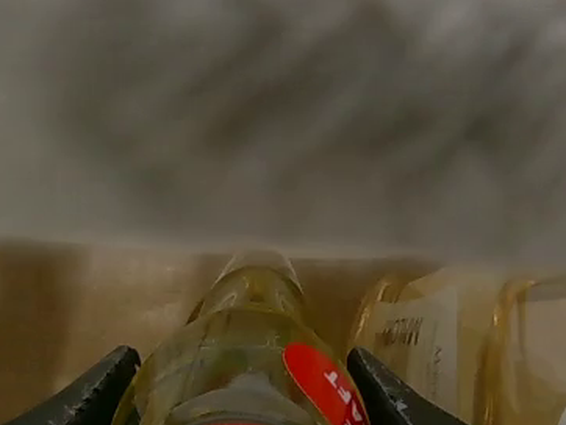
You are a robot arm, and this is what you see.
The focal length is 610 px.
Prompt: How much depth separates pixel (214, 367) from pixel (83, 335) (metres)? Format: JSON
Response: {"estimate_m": 0.147}

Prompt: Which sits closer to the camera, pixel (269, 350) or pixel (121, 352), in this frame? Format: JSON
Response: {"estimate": "pixel (269, 350)"}

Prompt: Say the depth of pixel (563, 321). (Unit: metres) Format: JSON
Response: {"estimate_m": 0.131}

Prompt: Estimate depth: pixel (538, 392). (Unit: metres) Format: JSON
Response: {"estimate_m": 0.125}

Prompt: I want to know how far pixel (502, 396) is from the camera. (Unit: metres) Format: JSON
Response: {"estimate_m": 0.130}

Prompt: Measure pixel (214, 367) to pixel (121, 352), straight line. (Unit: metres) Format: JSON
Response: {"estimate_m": 0.043}

